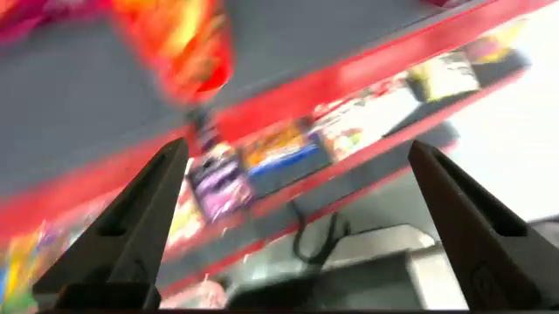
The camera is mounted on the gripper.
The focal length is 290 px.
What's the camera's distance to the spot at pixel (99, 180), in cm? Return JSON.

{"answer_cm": 22.6}

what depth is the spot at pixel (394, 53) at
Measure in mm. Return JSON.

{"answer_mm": 262}

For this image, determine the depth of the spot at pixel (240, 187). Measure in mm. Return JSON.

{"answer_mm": 631}

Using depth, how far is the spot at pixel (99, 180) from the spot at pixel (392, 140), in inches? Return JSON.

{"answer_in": 25.6}

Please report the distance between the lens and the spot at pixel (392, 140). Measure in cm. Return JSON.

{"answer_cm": 71.0}

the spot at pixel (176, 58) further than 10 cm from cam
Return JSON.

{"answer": true}

